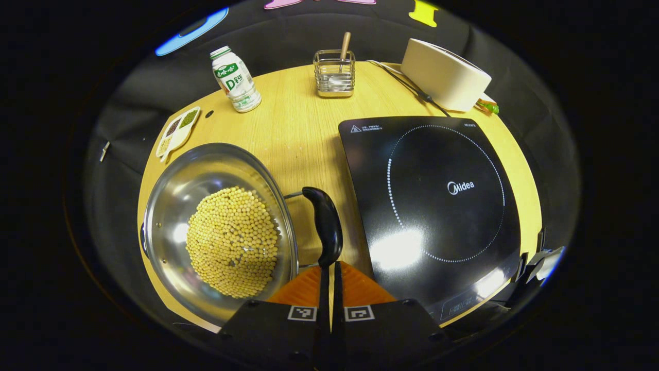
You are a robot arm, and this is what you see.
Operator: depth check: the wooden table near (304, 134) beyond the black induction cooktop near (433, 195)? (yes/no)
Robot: yes
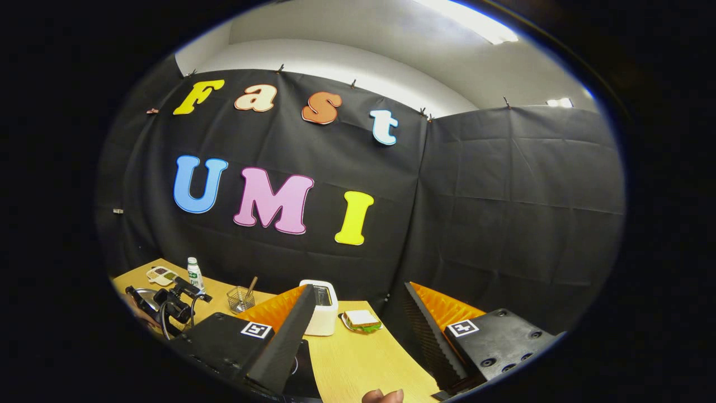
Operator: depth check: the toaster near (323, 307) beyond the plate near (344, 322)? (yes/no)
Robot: no
